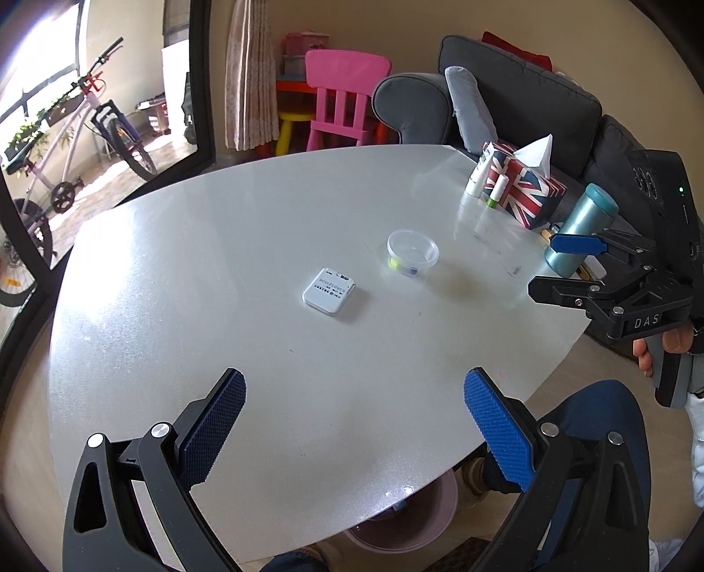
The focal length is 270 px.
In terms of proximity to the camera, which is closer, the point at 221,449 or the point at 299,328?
the point at 221,449

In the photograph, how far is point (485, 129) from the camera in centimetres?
56.0

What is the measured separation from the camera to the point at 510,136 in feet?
2.890

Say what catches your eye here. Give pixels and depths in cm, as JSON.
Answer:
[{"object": "small white packet", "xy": [329, 291], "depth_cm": 26.5}, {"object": "teal flask", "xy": [581, 229], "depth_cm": 28.9}]

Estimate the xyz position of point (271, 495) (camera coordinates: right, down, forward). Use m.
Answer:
(-0.063, 0.147, 0.156)

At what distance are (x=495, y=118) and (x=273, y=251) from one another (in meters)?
1.142

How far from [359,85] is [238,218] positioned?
3.037 ft

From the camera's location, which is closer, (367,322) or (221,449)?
(221,449)

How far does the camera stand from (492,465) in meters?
0.392

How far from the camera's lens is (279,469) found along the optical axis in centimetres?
17.0

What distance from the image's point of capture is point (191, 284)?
25.7 centimetres

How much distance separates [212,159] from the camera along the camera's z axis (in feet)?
4.028

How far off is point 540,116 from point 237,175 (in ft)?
3.885

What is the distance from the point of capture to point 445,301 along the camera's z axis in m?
0.289

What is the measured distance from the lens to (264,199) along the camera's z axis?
359 mm

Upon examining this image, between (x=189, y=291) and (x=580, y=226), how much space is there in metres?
0.524

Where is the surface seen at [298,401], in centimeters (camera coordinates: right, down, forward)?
(-4.7, 8.3, 20.6)
